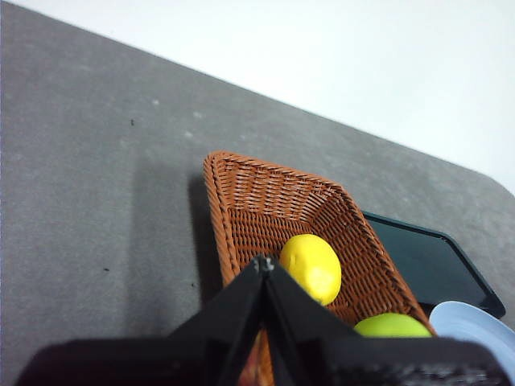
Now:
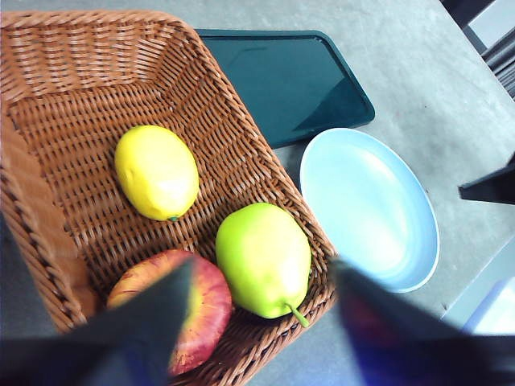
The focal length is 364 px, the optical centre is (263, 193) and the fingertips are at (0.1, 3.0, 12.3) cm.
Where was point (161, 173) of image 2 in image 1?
[318, 262]
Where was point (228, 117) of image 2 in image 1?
[368, 252]
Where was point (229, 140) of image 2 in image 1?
[366, 270]
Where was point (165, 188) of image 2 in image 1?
[318, 273]
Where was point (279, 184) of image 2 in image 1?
[411, 312]
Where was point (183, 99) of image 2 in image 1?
[331, 238]
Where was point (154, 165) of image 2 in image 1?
[313, 256]
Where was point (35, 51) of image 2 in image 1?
[248, 180]
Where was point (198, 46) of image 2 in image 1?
[351, 202]
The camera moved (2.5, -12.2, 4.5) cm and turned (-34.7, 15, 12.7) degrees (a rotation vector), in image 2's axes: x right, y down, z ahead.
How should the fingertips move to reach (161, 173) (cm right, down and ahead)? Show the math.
Match in image 1: (318, 262)
Lens distortion: small
Without the rotation = (318, 262) rotated by (34.7, -15, -12.7) degrees = (209, 28)
Shift in y = 28 - 173 = -145 px
Pixels from centre = 28 - 193 = -165 px
Depth = (focal length · move down - pixels from centre · move ahead) / shift = (364 · (-12.2) - (-165) · 4.5) / (-145) = (-4440.8 - (-742.5)) / (-145) = -3698.3 / (-145) = 25.5 cm
Right of the camera = (x - centre x) · depth / focal length = (161 - 263) · 25.5 / 364 = -7.1 cm
Down from the camera = (y - centre y) · depth / focal length = (173 - 193) · 25.5 / 364 = -1.4 cm
From the fingertips = (right, down, depth) - fingertips = (-7.1, -1.4, 25.5) - (0.1, 3.0, 12.3) = (-7.2, -4.4, 13.2) cm
Between the fingers? no
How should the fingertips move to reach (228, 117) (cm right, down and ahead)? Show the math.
Match in image 1: (368, 252)
Lens distortion: small
Without the rotation = (368, 252) rotated by (34.7, -15, -12.7) degrees = (258, 6)
Shift in y = 6 - 117 = -111 px
Pixels from centre = 6 - 193 = -187 px
Depth = (focal length · move down - pixels from centre · move ahead) / shift = (364 · (-12.2) - (-187) · 4.5) / (-111) = (-4440.8 - (-841.5)) / (-111) = -3599.3 / (-111) = 32.4 cm
Right of the camera = (x - centre x) · depth / focal length = (228 - 263) · 32.4 / 364 = -3.1 cm
Down from the camera = (y - centre y) · depth / focal length = (117 - 193) · 32.4 / 364 = -6.8 cm
From the fingertips = (right, down, depth) - fingertips = (-3.1, -6.8, 32.4) - (0.1, 3.0, 12.3) = (-3.2, -9.8, 20.1) cm
Between the fingers? no
